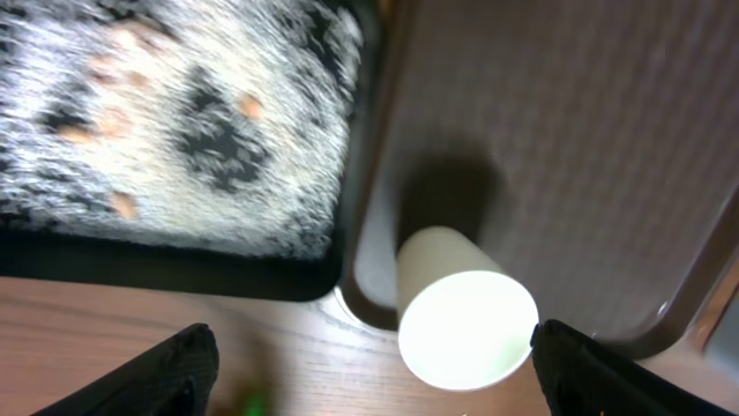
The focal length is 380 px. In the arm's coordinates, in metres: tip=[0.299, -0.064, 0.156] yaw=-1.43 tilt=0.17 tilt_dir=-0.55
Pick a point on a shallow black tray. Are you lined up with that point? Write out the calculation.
Shallow black tray: at (39, 255)
Spot straight below the gripper: (343, 179)
Offset right in the picture ≈ -0.196 m
Offset up in the picture ≈ -0.046 m
Picture right, in the arm's axes = (cos(yaw), sin(yaw)) = (cos(-1.43), sin(-1.43)) = (0.140, -0.990)
Picture up, in the arm's axes = (-sin(yaw), cos(yaw)) = (0.990, 0.140)
Move = offset right · picture right + offset up · picture up = -0.196 · (0.140, -0.990) + (-0.046) · (0.990, 0.140) = (-0.073, 0.188) m
Target = tip + move = (0.299, -0.064) + (-0.073, 0.188) = (0.226, 0.124) m
Length of the move = √((-0.073)² + 0.188²) = 0.202 m
Lined up (within 0.02 m)? 0.202 ≥ 0.02, so no
